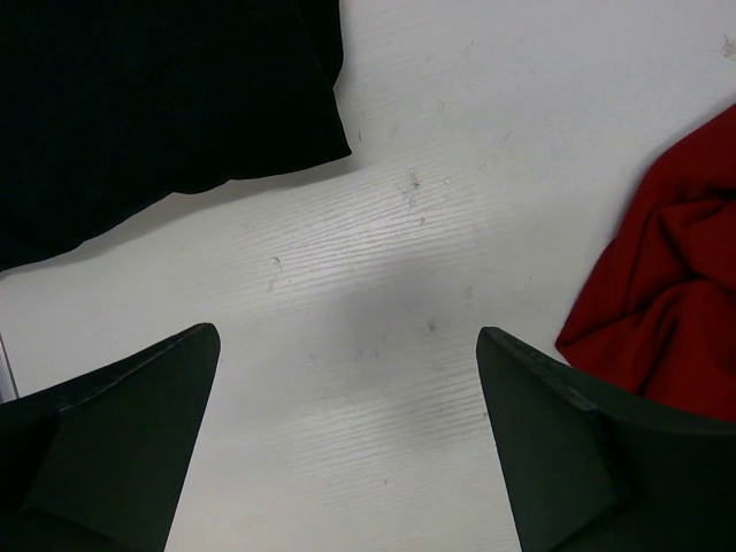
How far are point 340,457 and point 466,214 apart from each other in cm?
16.7

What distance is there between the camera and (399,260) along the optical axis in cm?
26.9

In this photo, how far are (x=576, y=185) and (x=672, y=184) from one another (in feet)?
0.156

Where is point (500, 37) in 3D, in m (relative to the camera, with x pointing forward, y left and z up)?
(0.256, -0.079, 0.142)

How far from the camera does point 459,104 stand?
0.855 ft

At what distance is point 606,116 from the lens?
25.4 cm

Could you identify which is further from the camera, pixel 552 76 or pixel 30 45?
pixel 552 76

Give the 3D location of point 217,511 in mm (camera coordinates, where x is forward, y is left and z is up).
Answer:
(288, 94, -147)

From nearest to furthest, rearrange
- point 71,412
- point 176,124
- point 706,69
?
1. point 71,412
2. point 176,124
3. point 706,69

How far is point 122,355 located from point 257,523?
0.138 metres

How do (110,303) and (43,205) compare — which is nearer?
(43,205)

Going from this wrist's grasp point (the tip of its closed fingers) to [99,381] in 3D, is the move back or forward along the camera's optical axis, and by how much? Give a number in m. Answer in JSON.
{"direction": "back", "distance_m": 0.056}

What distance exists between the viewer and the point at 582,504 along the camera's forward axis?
79mm

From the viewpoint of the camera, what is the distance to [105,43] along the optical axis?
210mm

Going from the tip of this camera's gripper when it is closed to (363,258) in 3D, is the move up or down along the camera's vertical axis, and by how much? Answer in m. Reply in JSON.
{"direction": "up", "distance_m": 0.032}

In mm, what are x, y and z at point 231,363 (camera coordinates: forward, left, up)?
(282, 83, -51)

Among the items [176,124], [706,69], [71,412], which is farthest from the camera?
[706,69]

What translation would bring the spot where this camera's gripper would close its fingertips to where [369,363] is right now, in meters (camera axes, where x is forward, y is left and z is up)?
(0.125, -0.009, -0.032)

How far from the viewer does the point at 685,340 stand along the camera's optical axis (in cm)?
22.8

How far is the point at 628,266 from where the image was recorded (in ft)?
0.811

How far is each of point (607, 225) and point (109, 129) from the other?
271mm

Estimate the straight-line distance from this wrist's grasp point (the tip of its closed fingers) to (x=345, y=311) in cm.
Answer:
12.4

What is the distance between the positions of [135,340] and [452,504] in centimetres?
22.5

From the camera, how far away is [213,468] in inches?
11.29

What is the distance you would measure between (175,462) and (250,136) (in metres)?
0.157

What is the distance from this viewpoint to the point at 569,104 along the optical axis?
255 mm

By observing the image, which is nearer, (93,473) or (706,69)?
(93,473)
